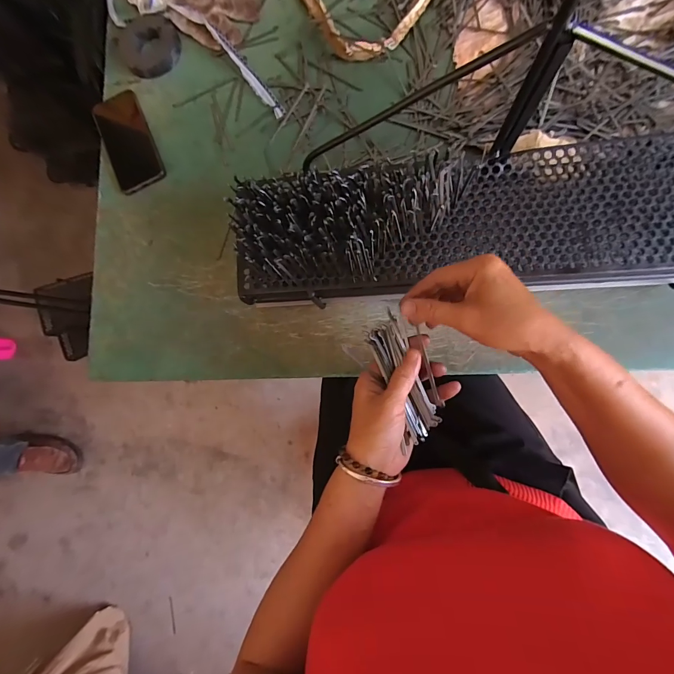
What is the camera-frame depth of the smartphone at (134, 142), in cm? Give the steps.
Edge pixels: (111, 97), (146, 187)
Physical span across the line of sight ≈ 15.1 cm
Span in the image = √((146 - 111)² + (187 - 97)²) = 97 px
Focal length ≈ 340 px
Depth = focal length × physical span / span in the image = 340 × 15.1 / 97 = 52.9 cm
